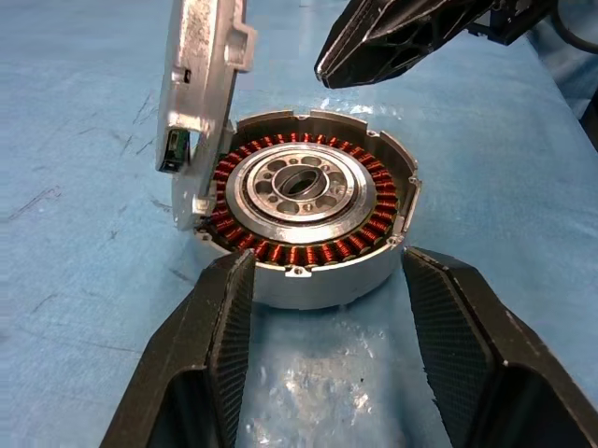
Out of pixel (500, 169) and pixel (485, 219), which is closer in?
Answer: Pixel (485, 219).
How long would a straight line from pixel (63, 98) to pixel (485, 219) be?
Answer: 276 mm.
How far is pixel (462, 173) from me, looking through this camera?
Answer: 197 mm.
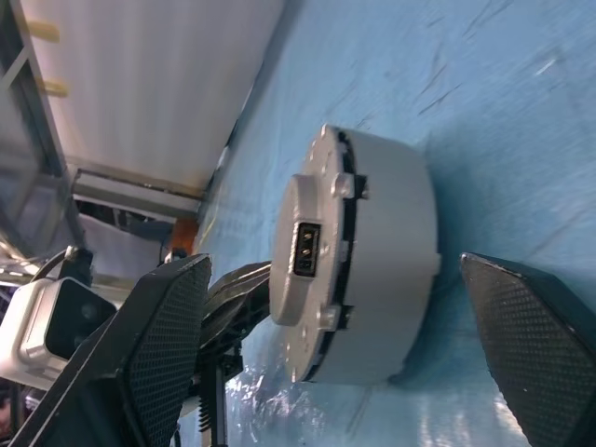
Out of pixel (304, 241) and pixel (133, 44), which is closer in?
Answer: Pixel (304, 241).
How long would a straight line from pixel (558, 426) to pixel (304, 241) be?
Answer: 70 mm.
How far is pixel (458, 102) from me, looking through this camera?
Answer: 148 mm.
